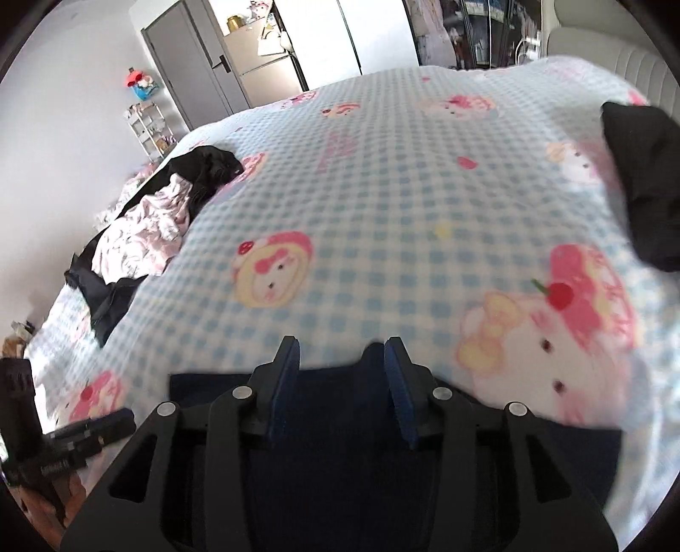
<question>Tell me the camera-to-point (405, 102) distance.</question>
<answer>22.0 in or so.</answer>
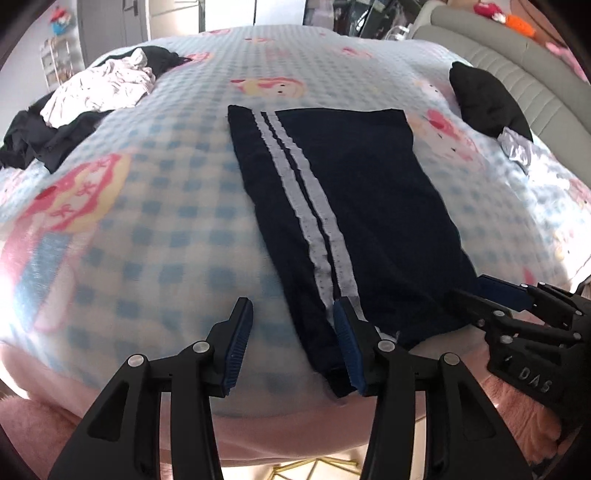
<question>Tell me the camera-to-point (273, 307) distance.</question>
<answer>4.8 in or so.</answer>
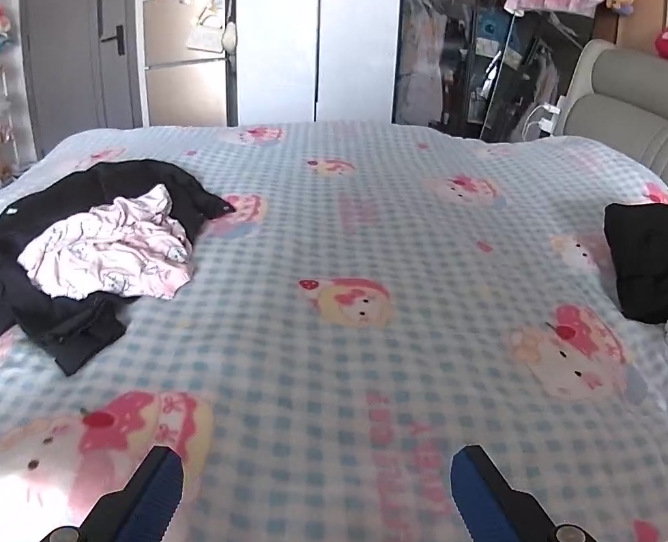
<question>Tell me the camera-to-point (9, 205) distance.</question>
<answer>29.3 in or so.</answer>
